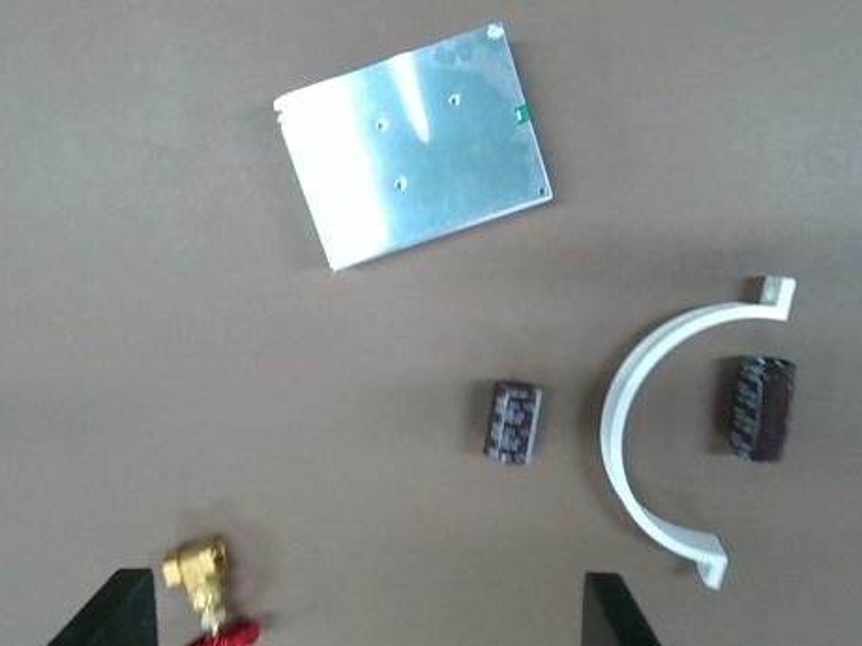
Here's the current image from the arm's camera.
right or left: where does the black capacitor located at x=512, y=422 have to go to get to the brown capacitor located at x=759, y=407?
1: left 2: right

2

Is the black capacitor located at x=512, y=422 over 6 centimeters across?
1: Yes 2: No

2

